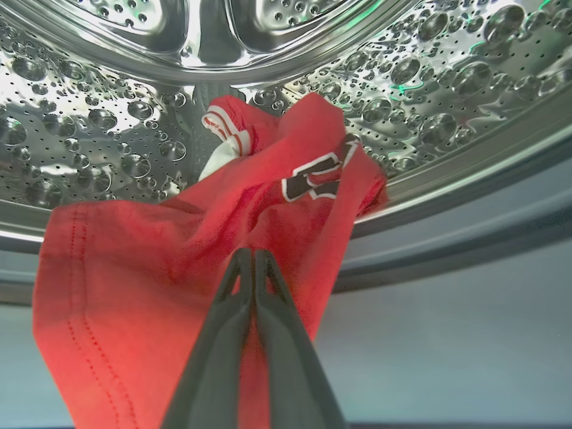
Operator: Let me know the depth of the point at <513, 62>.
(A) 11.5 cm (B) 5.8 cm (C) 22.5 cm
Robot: C
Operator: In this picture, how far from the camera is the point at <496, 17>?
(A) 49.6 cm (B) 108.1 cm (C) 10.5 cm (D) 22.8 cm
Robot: D
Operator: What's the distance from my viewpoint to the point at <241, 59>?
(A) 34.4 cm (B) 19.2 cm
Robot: A
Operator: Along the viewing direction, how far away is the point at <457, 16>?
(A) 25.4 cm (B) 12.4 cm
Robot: A
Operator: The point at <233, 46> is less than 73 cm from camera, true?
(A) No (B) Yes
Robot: B
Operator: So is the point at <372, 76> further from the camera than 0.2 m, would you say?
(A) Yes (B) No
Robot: A
